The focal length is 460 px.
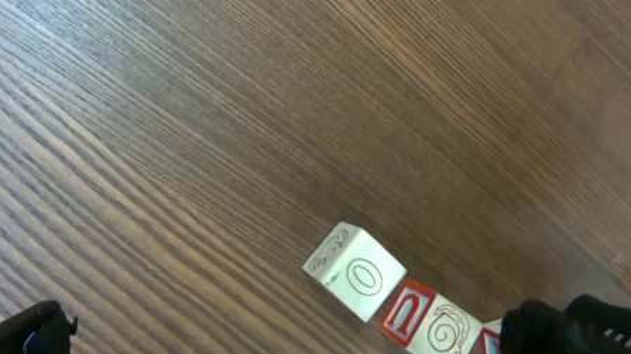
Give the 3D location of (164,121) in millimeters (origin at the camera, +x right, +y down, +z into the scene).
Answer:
(-69, -25, 204)

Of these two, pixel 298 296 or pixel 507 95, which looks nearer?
pixel 298 296

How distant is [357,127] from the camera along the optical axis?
0.233 m

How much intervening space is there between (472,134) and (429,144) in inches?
1.05

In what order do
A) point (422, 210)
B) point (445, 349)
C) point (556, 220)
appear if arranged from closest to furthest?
point (445, 349)
point (422, 210)
point (556, 220)

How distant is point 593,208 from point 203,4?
0.249 meters

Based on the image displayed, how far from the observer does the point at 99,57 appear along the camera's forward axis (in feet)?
0.643

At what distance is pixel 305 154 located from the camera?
0.225 m

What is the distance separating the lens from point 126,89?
0.199m

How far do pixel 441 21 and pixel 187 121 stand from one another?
0.474ft

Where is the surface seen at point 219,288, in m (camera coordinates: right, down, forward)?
(-0.045, 0.052, 0.213)

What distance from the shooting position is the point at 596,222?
0.918 ft

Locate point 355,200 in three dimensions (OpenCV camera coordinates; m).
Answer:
(0.020, 0.012, 0.233)

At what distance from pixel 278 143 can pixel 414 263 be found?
0.095 meters

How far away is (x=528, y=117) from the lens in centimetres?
26.4

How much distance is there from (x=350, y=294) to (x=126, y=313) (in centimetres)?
10.0

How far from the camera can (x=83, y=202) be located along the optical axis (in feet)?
0.639

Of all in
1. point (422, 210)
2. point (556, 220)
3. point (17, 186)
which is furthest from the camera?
point (556, 220)

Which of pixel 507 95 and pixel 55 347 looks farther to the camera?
pixel 507 95

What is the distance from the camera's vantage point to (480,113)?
0.836 ft

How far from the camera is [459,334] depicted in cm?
21.7

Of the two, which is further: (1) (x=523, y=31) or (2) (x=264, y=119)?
(1) (x=523, y=31)

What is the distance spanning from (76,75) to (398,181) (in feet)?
0.528
